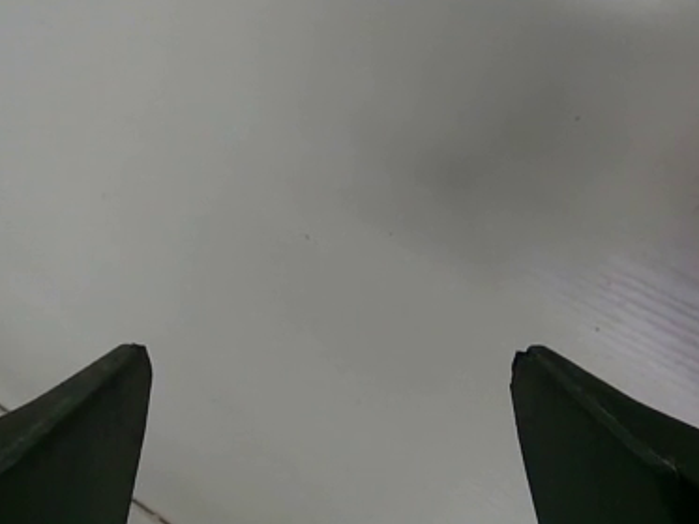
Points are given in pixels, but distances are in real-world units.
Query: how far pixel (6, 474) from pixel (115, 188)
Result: 30.4 centimeters.
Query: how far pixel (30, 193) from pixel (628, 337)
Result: 31.1 centimeters.
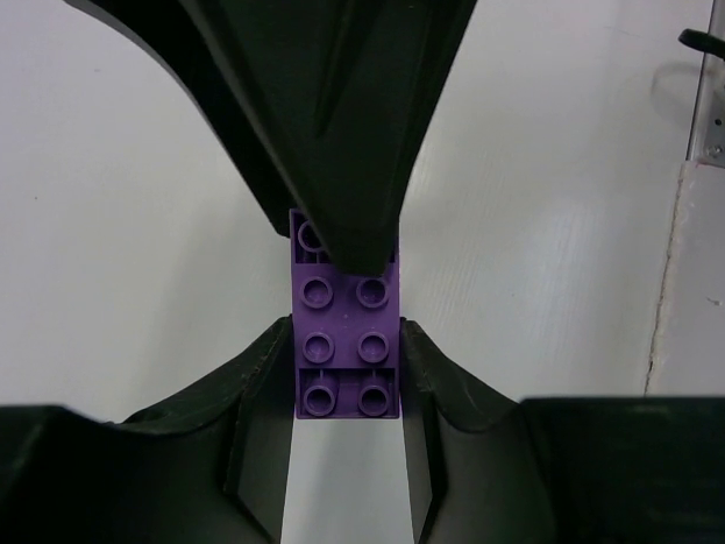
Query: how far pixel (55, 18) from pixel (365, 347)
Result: 51.3 centimeters.
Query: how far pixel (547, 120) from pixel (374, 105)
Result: 37.1 centimeters.
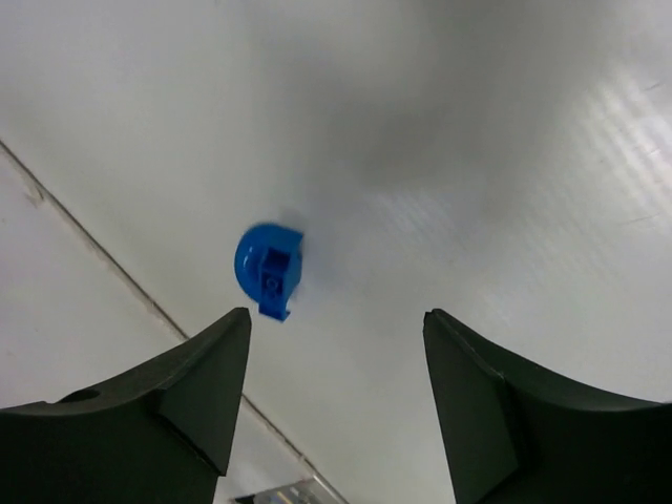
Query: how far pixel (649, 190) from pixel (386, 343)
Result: 14.1 centimeters.
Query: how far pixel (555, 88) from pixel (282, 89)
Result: 11.1 centimeters.
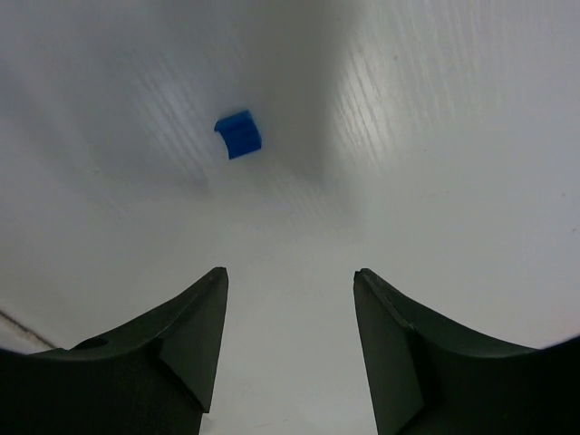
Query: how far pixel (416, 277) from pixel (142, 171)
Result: 16.9 centimeters.
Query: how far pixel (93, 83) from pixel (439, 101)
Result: 14.6 centimeters.
